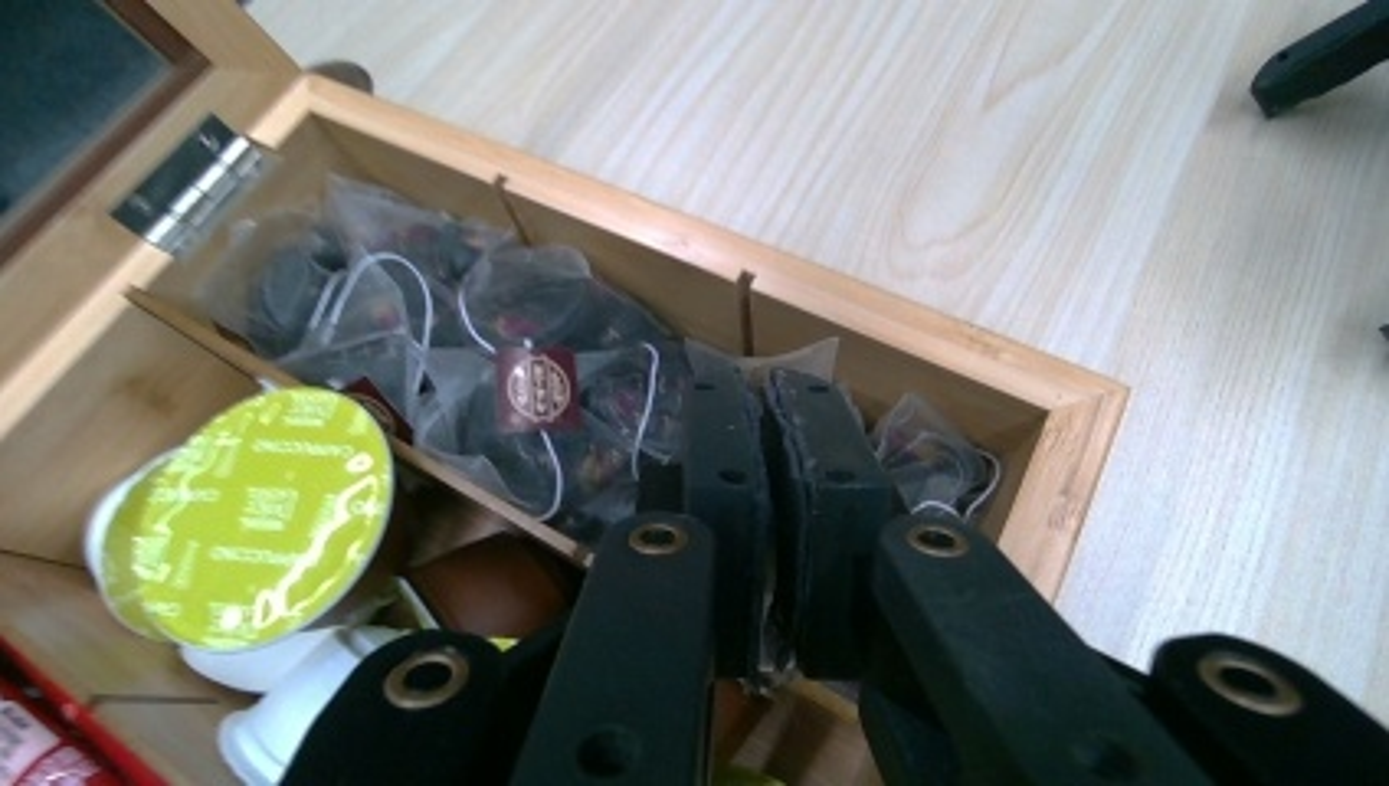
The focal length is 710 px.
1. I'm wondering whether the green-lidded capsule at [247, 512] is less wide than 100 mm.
yes
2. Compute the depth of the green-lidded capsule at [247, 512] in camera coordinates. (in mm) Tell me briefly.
Estimated at 138 mm.
